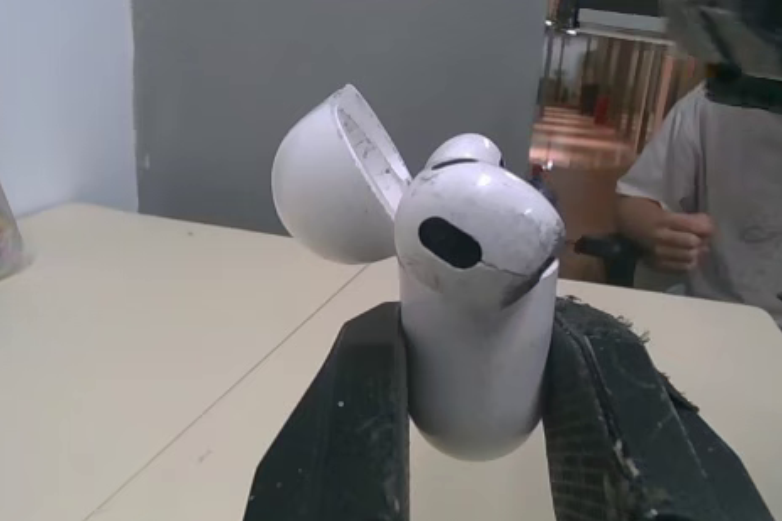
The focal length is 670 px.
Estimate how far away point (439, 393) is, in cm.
8.2
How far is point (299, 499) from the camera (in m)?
0.061
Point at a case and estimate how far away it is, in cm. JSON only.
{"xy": [472, 349], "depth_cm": 7.8}
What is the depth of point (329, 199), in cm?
8.5
